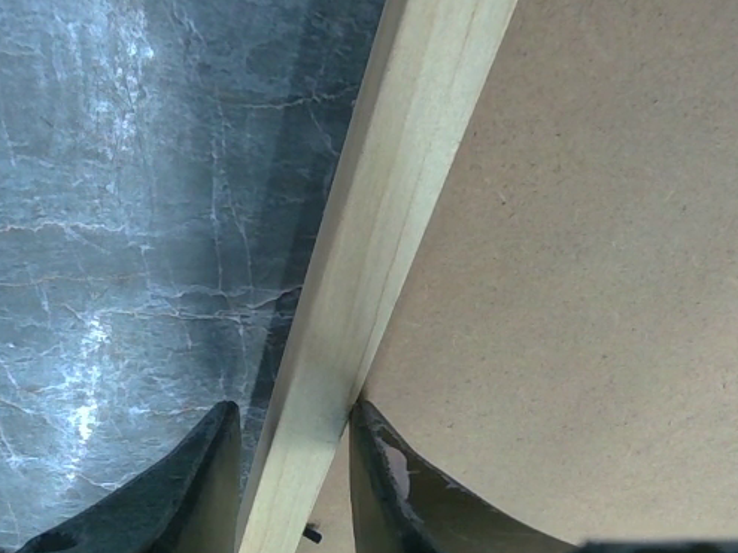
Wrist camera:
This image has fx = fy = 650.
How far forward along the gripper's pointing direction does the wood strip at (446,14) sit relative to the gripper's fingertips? Around 1.8 cm
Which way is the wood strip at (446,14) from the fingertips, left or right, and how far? Right by 2.4 cm
